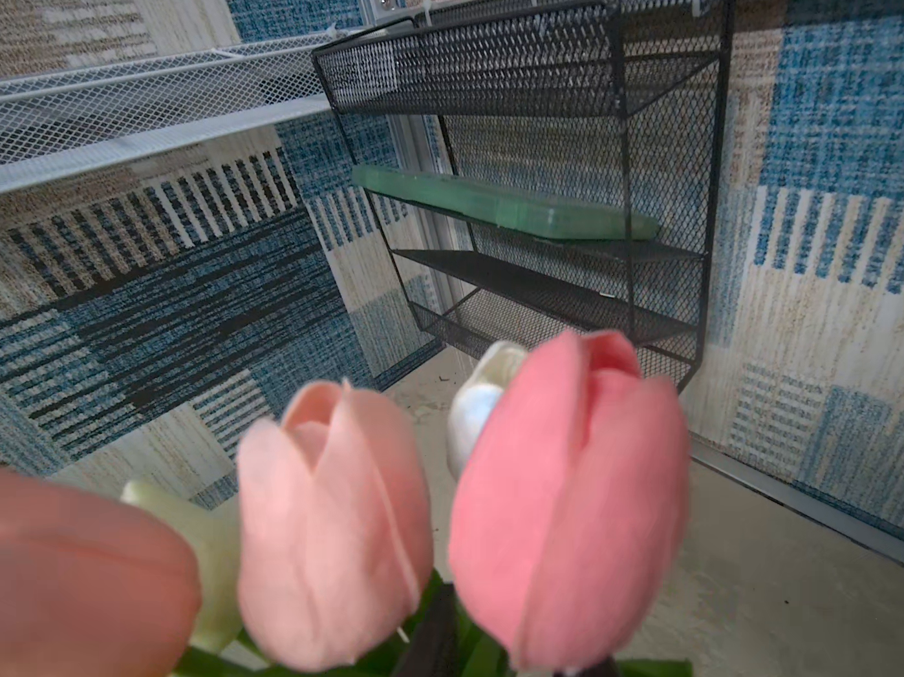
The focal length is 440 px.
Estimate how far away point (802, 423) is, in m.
0.40
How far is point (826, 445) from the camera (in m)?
0.39
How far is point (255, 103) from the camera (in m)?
0.44
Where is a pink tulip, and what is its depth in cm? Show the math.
Pixel: (338, 550)
Opposite edges: (242, 527), (430, 525)
Span in pixels = sqrt((430 - 242)^2 + (527 - 525)^2) = 188 px
True span ≈ 3.1 cm
Depth = focal length * true span / span in pixels = 440 * 3.1 / 188 = 7.3 cm
